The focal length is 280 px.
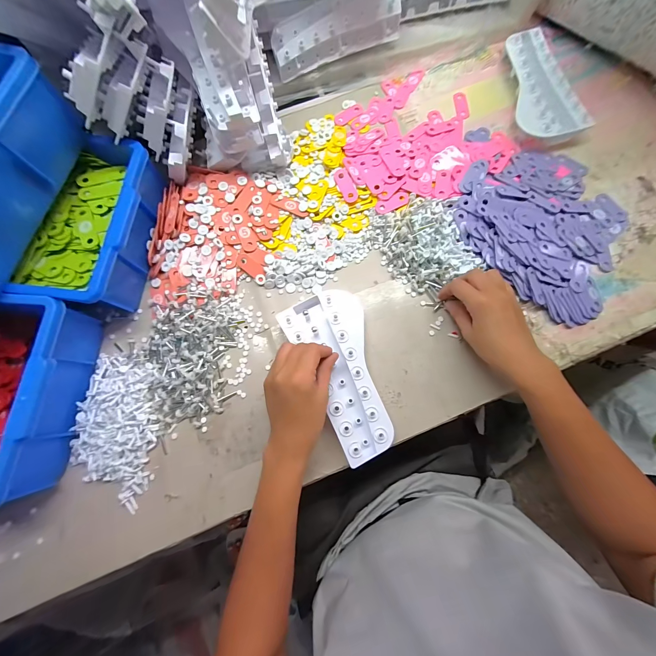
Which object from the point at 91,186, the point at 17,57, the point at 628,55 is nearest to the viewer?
the point at 17,57

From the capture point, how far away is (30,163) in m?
0.34

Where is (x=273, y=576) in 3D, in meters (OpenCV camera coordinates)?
(-0.060, 0.271, 0.305)

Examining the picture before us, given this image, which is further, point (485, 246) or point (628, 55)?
point (628, 55)

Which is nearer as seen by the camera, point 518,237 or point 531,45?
point 518,237

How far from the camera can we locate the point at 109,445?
1.225 ft

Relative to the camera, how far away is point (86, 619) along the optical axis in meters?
0.60

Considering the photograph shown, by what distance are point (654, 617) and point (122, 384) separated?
0.59 metres

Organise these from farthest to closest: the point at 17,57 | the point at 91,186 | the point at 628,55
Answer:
the point at 628,55 → the point at 91,186 → the point at 17,57

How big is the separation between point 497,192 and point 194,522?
653mm

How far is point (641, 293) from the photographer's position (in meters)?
0.43

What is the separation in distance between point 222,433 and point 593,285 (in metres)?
0.60

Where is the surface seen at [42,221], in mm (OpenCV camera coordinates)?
(-397, -148, 388)

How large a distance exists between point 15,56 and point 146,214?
0.19 metres

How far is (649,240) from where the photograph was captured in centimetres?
44.1

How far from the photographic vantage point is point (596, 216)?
45.5 cm

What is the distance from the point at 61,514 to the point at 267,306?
0.39 metres

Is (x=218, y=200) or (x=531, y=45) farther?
(x=531, y=45)

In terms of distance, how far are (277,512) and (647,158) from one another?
0.80 meters

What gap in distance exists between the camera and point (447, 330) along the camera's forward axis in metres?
0.42

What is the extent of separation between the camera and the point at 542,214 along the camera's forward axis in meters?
0.44

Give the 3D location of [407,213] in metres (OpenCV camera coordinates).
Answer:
(0.130, -0.188, 0.458)

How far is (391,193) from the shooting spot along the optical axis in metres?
0.47
